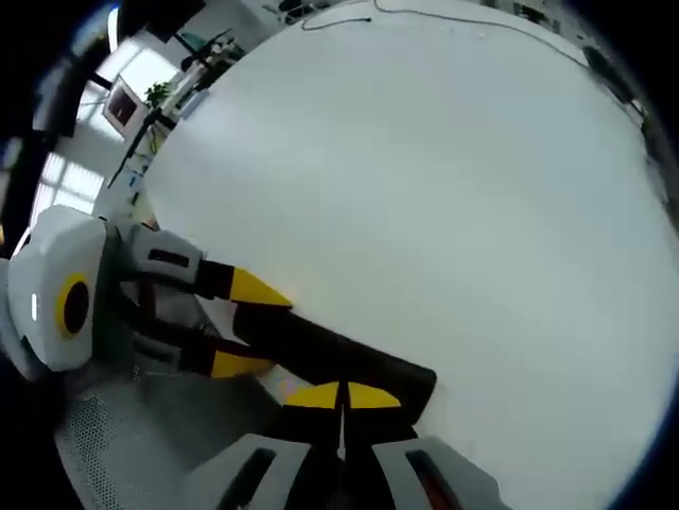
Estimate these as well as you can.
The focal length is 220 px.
> How far from the camera would you say the spot at column 276, row 111 is? (Unit: m) Format: JSON
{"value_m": 0.231}
> How far from the camera would you say the spot at column 445, row 131 is? (Unit: m) Format: JSON
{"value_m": 0.146}
> How far from the camera would you say the spot at column 430, row 167 is? (Unit: m) Format: JSON
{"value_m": 0.146}
> How far from the camera would you say the spot at column 273, row 224 is? (Unit: m) Format: JSON
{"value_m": 0.184}
> How far from the camera would you say the spot at column 289, row 282 is? (Unit: m) Format: JSON
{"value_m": 0.167}
> How far from the camera would you say the spot at column 420, row 432 is? (Unit: m) Format: JSON
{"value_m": 0.113}
> What's the camera depth reading for the spot at column 379, row 177? (Unit: m) Format: JSON
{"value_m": 0.158}
